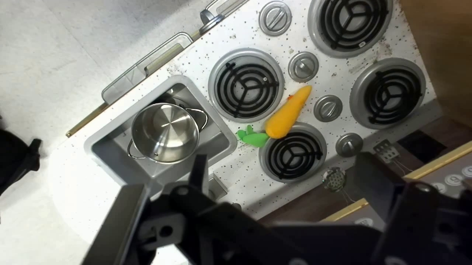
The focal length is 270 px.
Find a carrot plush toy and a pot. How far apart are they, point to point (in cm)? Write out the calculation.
Carrot plush toy: at (286, 116), depth ≈ 47.9 cm
Pot: at (166, 133), depth ≈ 53.3 cm
Gap in the image plane ≈ 22.9 cm
Depth gap = 53.3 - 47.9 = 5.4 cm
Straight-line distance = √(gap in the image plane² + depth gap²) = √(22.9² + 5.4²) = 23.5 cm
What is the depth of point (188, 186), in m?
0.118
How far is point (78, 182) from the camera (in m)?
0.543
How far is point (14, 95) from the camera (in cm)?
102.3
